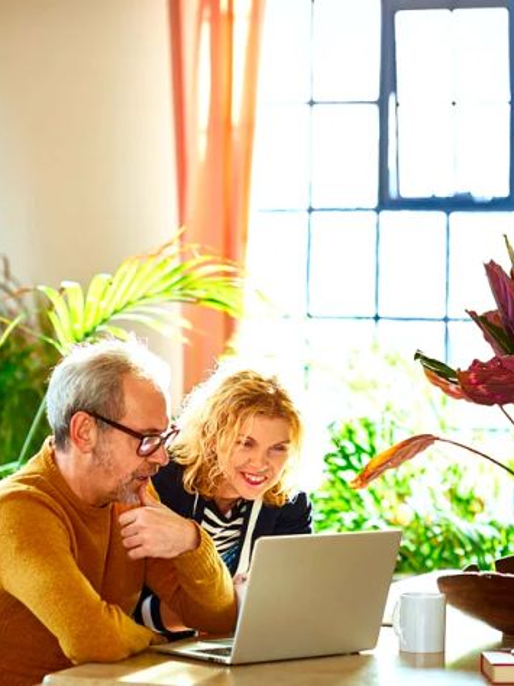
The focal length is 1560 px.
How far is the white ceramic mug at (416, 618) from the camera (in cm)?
288.5
